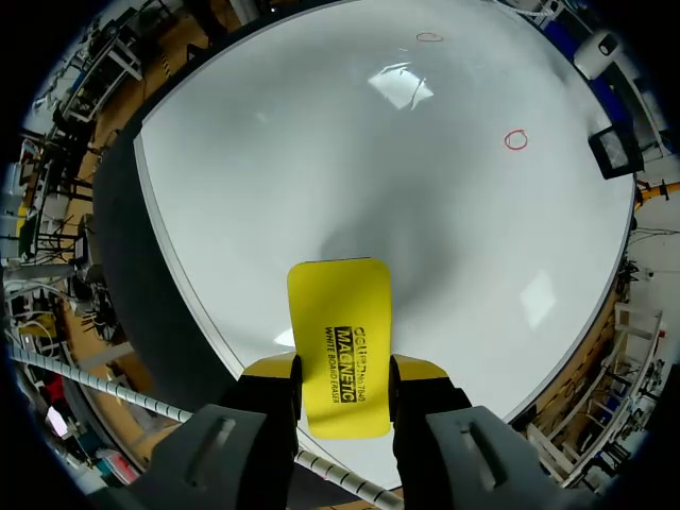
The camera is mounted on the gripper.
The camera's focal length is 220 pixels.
Prompt: Is the eraser located at x=340, y=340 less than 7.2 cm from the camera? Answer yes or no.
Response: no

Prompt: Which is at less depth: pixel x=332, y=389 or pixel x=254, y=185?
Response: pixel x=332, y=389

Prompt: Tell me how far into the scene pixel x=345, y=366 sits, measured from the camera. Answer in cm.
Response: 9.4 cm

Prompt: If I'm looking through this camera, how far away is pixel x=395, y=318 in cm?
Response: 16.1 cm

